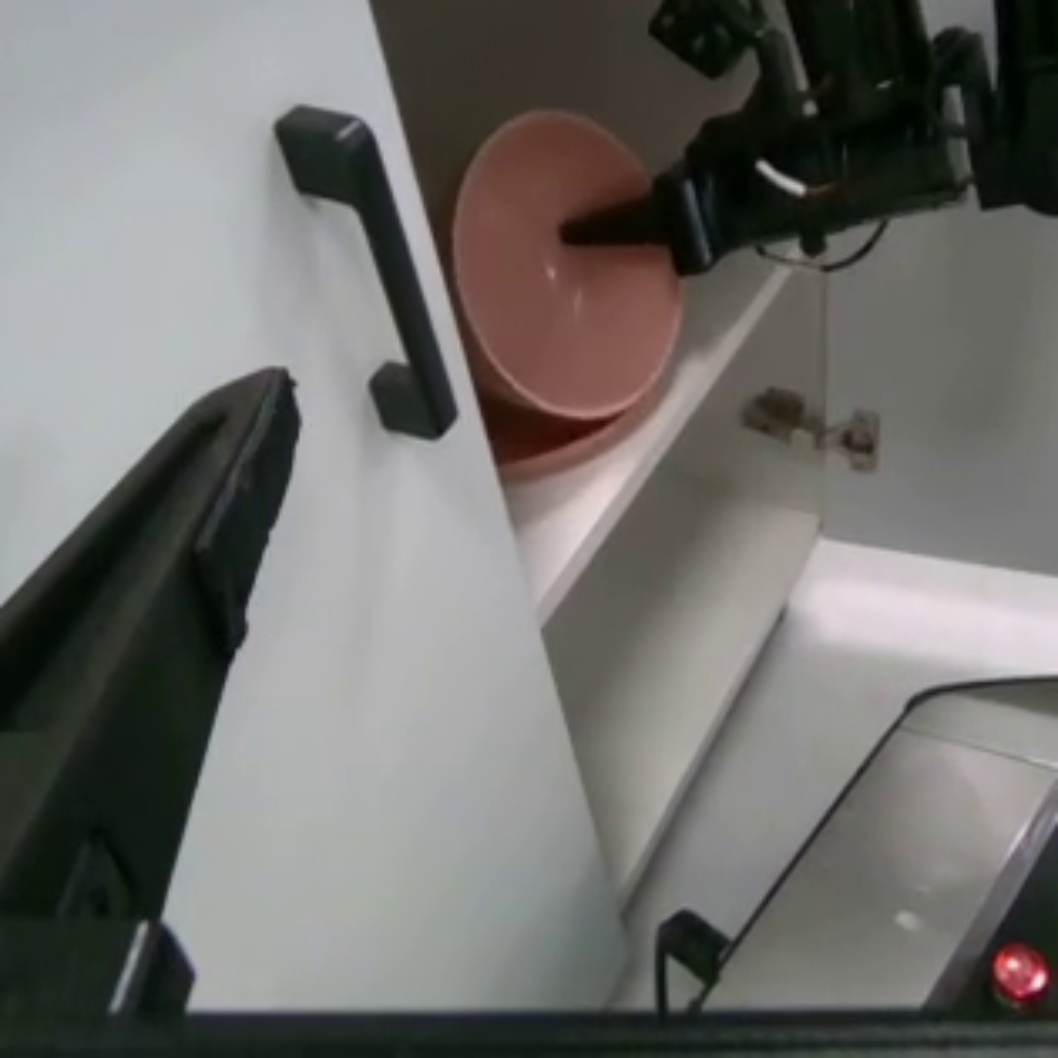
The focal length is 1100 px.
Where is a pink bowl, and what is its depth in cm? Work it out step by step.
Pixel: (569, 307)
Edge pixels: (528, 116), (595, 418)
Apparent span = √((595 - 528)² + (418 - 116)²) = 309 px
Real span ≈ 14.7 cm
Distance from the camera = focal length × real span / apparent span = 1100 × 14.7 / 309 = 52.3 cm
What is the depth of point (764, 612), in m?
0.821
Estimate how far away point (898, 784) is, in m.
0.587
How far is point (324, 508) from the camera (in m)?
0.314
